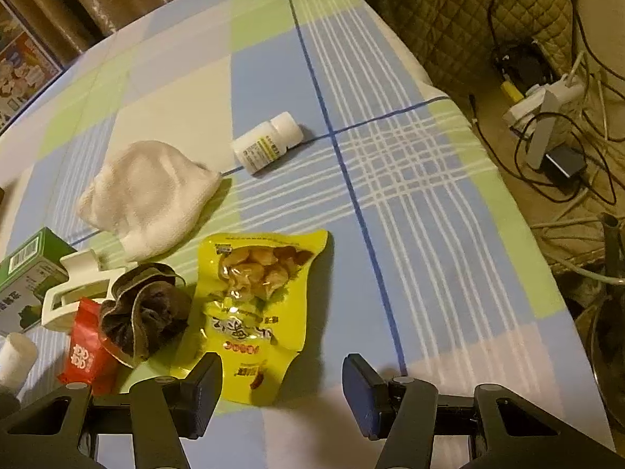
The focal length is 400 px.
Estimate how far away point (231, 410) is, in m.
0.203
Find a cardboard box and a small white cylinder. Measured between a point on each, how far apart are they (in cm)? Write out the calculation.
Cardboard box: at (6, 301), depth ≈ 26.0 cm
Small white cylinder: at (269, 139), depth ≈ 26.1 cm
Gap across the image ≈ 24.2 cm
Depth gap = 26.1 - 26.0 = 0.1 cm
Distance = √(gap across the image² + depth gap²) = √(24.2² + 0.1²) = 24.2 cm
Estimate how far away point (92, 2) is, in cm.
112.1
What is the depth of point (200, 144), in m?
0.314
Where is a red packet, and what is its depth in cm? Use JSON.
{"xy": [89, 363], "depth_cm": 22.0}
